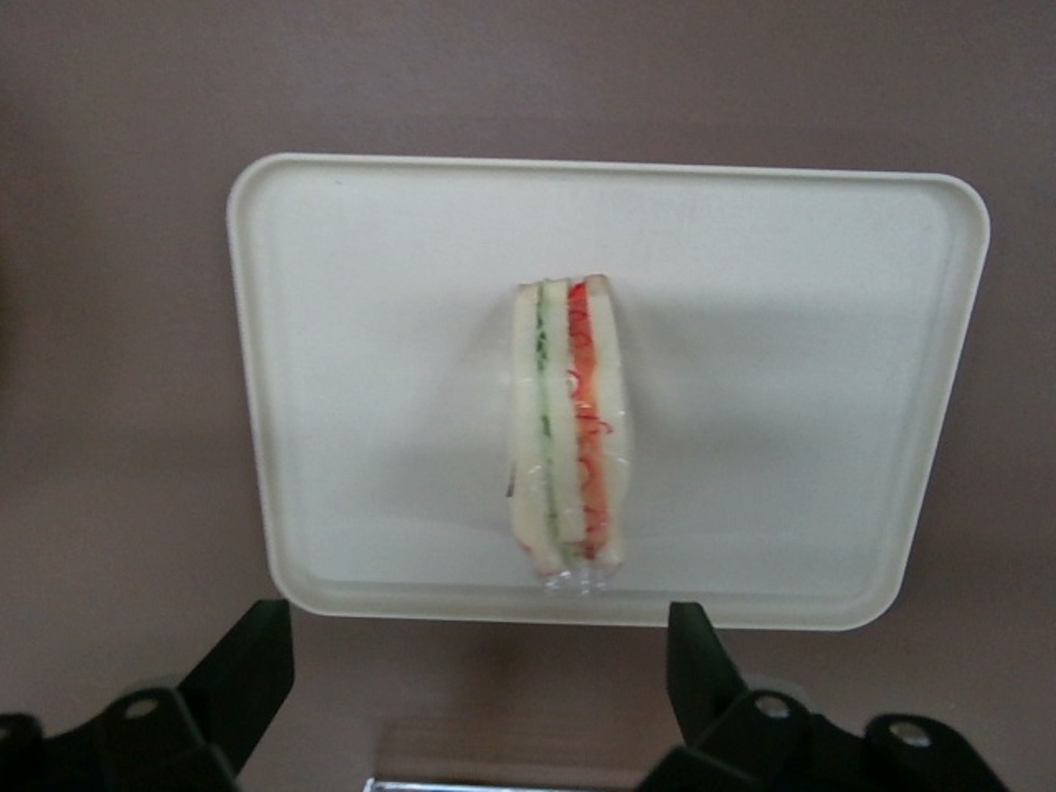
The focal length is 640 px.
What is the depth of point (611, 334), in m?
0.314
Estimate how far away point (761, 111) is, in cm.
30.4
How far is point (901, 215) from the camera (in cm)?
31.7
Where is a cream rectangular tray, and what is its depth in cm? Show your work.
Pixel: (365, 330)
Edges: (245, 382), (946, 405)
Span in pixels = sqrt((946 - 245)^2 + (405 - 382)^2) = 701 px
True span ≈ 38.5 cm
Depth = focal length * true span / span in pixels = 640 * 38.5 / 701 = 35.1 cm
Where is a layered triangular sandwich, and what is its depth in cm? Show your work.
Pixel: (571, 434)
Edges: (510, 433), (629, 433)
Span in pixels = 629 - 510 = 119 px
True span ≈ 5.6 cm
Depth = focal length * true span / span in pixels = 640 * 5.6 / 119 = 30.1 cm
